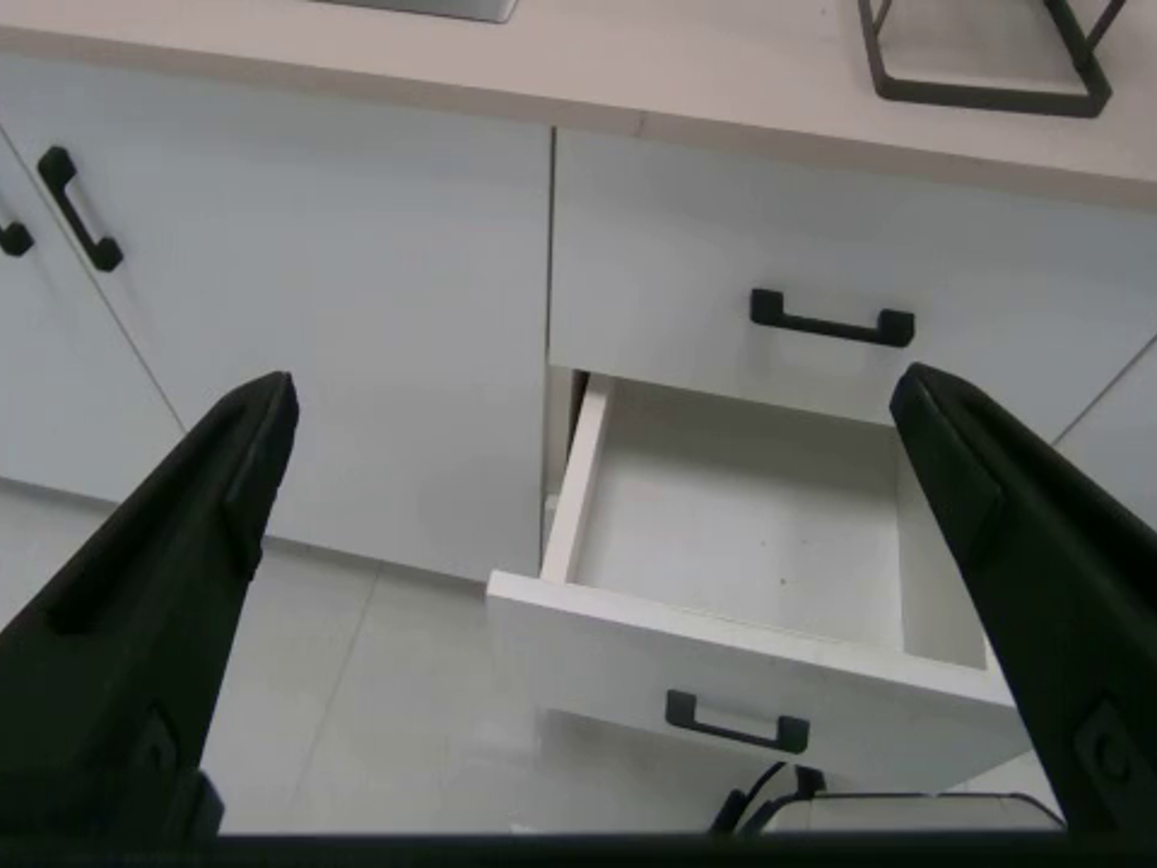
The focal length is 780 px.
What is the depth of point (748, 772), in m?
0.919
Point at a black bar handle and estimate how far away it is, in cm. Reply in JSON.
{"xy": [893, 333], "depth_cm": 49.0}
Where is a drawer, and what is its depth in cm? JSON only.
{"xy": [1042, 285], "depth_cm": 45.6}
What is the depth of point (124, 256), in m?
0.641
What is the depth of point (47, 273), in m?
0.689
